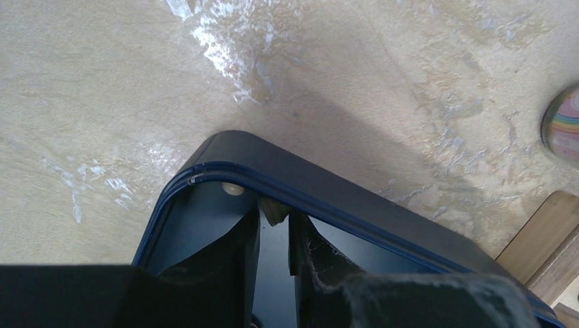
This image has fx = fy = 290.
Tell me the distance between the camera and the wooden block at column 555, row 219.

Approx. 163 millimetres

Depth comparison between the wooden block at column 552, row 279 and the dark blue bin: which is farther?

The wooden block

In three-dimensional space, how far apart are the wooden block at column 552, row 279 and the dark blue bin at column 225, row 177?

Approx. 183 millimetres

